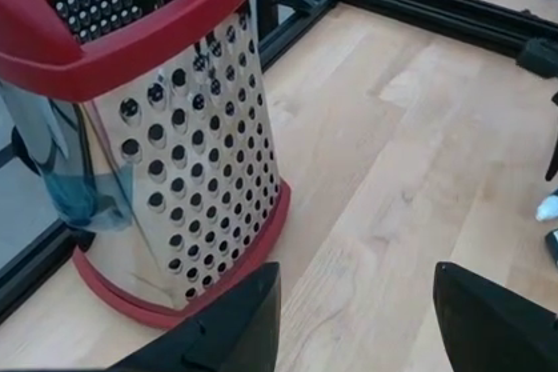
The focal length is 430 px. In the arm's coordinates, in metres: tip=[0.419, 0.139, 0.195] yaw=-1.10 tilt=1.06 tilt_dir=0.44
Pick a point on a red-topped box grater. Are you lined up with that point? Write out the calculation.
Red-topped box grater: at (140, 116)
Spot straight below the gripper: below the image
Gap right in the image: about -0.080 m
Gap up in the image: about 0.082 m
Image right, in the arm's axes = (cos(yaw), sin(yaw)) = (cos(-1.10), sin(-1.10)) = (0.454, -0.891)
Image up, in the arm's axes = (-sin(yaw), cos(yaw)) = (0.891, 0.454)
Move = gap right * image right + gap up * image up = -0.080 * (0.454, -0.891) + 0.082 * (0.891, 0.454) = (0.037, 0.109) m
New position = tip + move = (0.419, 0.139) + (0.037, 0.109) = (0.456, 0.248) m
Length of the move = sqrt(0.037^2 + 0.109^2) = 0.115 m
Lined up (within 0.02 m)? 0.115 >= 0.02, so no
